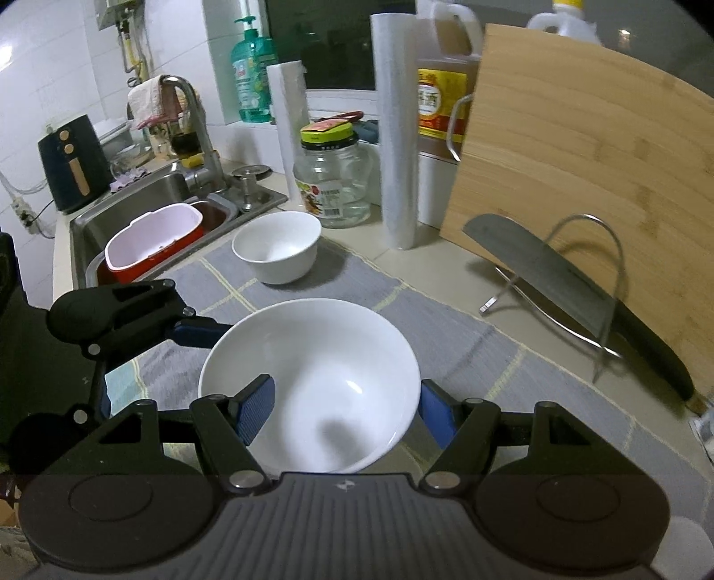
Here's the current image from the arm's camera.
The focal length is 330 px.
please estimate depth for point x=110, y=265
I need it in m. Tell me briefly. Point x=110, y=265 sits about 0.475 m away.
How far is the wooden cutting board at x=580, y=179 from where the picture was taken, in m? Tell me briefly. Around 0.232 m.
Please tell me whether point x=552, y=393 or the smaller white bowl is farther from the camera. Tell me briefly. the smaller white bowl
The grey mat at x=446, y=347 — depth, in m? Tell me briefly. Approximately 0.313 m.
Measure the straight-line distance from point x=226, y=252 to point x=172, y=113. I need it in m. Tell me briefly. It comes to 0.396 m.
